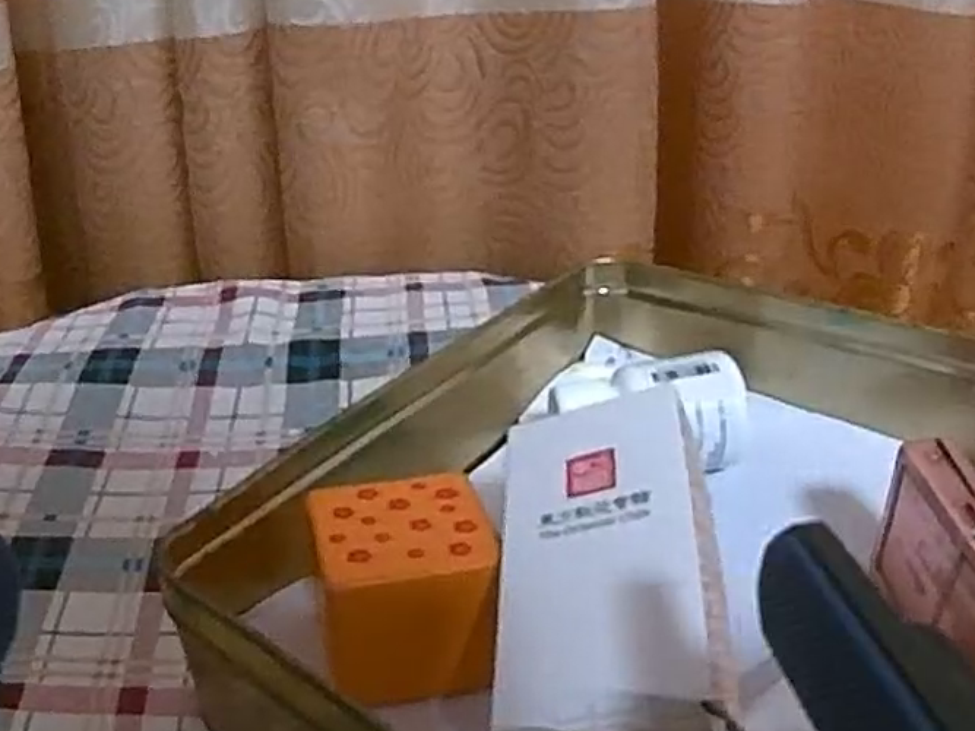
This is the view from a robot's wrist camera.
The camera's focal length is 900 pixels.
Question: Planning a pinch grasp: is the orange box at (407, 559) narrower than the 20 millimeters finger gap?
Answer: No

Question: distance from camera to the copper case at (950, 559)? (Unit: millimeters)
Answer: About 164 millimeters

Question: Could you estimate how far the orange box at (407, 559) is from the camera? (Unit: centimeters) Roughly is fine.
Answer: About 18 centimeters

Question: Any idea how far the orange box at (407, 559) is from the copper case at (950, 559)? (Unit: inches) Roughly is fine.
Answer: About 5 inches

